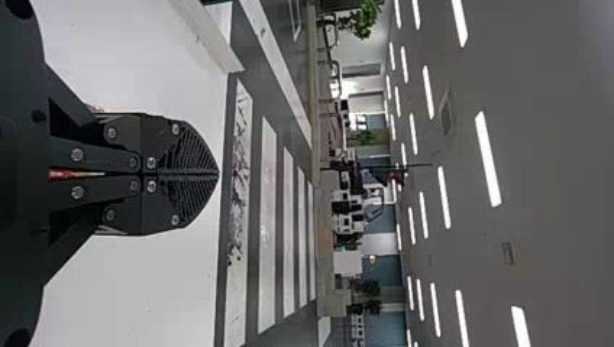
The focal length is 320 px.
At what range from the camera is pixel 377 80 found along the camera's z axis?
1266.2cm

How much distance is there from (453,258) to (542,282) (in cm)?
301.5

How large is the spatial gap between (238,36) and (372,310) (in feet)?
43.66

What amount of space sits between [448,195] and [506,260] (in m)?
2.41

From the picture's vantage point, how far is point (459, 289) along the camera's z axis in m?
5.70

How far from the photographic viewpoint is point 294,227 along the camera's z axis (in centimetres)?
471.4

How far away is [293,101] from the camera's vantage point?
529.4 cm

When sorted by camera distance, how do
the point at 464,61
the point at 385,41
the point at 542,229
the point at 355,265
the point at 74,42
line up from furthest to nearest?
the point at 385,41 > the point at 355,265 > the point at 464,61 > the point at 542,229 > the point at 74,42

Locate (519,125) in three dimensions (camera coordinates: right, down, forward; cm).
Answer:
(216.8, -49.4, 326.6)

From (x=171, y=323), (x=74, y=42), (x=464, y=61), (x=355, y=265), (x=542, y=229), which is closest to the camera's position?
(x=74, y=42)

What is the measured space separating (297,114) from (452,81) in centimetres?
272.3

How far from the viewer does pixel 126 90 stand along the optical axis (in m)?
0.41

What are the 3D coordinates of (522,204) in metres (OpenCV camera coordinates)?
(2.214, 0.343, 3.290)

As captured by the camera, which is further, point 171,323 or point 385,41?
point 385,41

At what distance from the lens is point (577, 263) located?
8.184 feet

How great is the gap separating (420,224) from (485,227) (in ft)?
15.79

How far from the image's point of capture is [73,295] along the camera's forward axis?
1.032 feet

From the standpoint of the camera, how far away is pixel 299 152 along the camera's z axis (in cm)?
546.9

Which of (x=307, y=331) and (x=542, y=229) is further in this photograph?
(x=307, y=331)

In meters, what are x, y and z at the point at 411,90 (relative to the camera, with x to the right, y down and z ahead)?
(2.744, -2.251, 8.614)

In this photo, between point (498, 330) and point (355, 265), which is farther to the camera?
point (355, 265)

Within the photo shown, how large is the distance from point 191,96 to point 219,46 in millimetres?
152

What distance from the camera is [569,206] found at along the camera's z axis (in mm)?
2543
